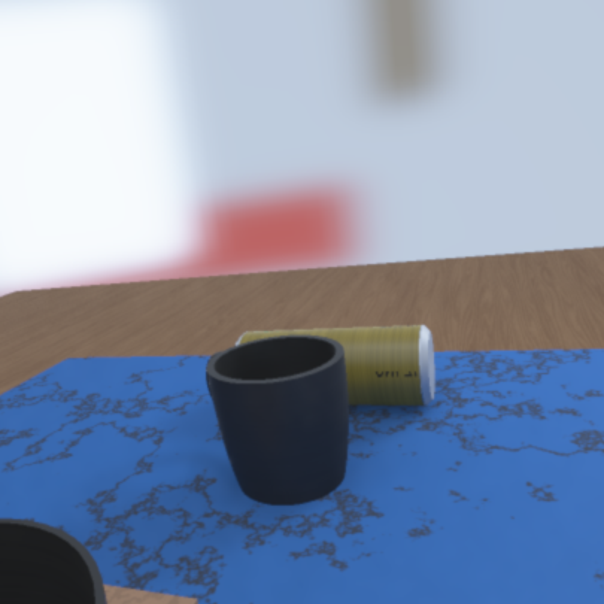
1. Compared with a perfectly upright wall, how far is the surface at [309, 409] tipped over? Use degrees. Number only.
2
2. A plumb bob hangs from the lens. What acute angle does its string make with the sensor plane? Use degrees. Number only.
14
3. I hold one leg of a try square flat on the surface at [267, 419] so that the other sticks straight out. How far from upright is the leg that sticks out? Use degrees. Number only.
88
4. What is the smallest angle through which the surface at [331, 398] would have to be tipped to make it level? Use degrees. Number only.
88
